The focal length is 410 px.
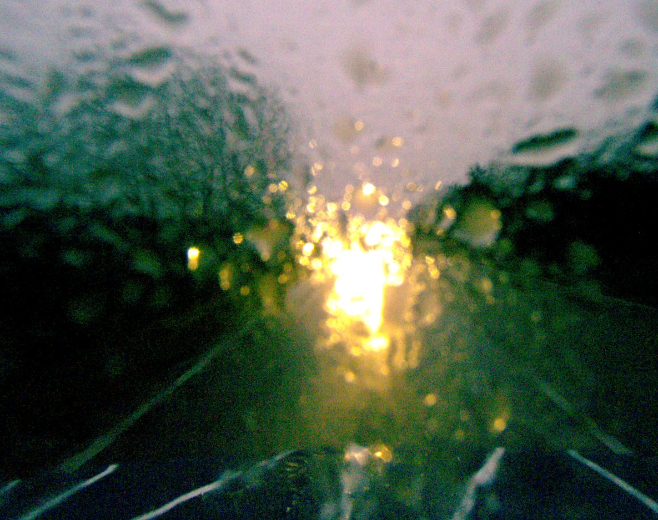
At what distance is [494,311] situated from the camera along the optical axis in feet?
28.6

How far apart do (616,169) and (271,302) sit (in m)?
17.7

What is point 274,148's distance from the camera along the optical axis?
33.1 meters

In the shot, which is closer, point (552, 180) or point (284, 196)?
point (552, 180)

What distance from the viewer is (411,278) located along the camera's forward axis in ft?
52.7

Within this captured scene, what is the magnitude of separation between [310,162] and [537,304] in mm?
34564

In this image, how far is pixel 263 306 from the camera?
10.6 metres

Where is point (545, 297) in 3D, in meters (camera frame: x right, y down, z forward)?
(5.59, 0.98, 10.29)

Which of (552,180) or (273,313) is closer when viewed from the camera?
(273,313)

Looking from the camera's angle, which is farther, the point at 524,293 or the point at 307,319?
the point at 524,293

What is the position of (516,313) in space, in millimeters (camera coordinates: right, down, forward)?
(3987, 1123, 8494)

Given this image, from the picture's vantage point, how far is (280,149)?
35.0 metres

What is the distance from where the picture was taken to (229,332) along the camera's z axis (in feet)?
25.2

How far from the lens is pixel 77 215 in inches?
1178

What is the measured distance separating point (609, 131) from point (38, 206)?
28.3 meters

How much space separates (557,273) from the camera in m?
16.9

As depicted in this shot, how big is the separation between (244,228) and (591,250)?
35.0m

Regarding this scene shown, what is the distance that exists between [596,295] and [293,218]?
33242 millimetres

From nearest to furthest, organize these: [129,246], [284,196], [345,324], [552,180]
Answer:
1. [345,324]
2. [552,180]
3. [129,246]
4. [284,196]

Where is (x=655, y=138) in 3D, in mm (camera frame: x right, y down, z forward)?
(12513, -4598, 14655)

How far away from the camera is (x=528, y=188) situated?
82.0ft

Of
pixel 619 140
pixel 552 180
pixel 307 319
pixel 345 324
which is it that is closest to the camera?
pixel 345 324

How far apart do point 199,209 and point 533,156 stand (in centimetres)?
3228
